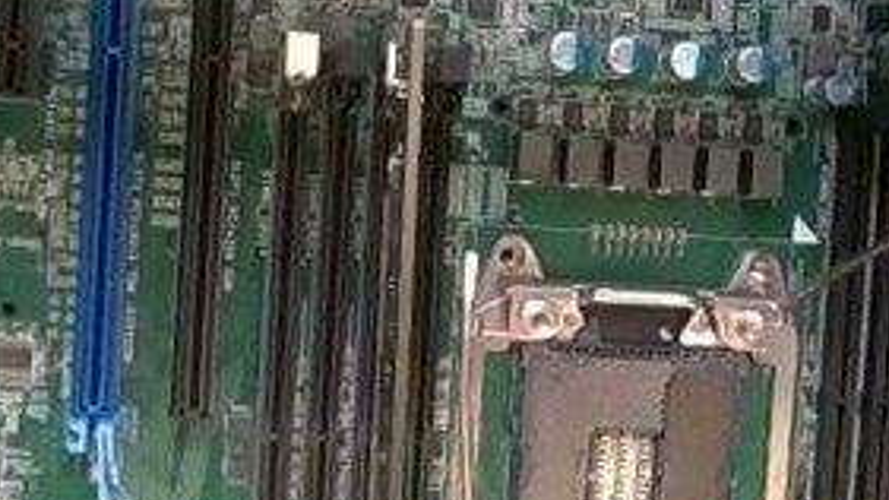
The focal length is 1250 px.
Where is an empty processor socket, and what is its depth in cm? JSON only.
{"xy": [634, 460], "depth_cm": 27.4}
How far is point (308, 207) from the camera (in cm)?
26.7
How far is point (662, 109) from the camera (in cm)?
27.3
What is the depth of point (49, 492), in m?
0.267
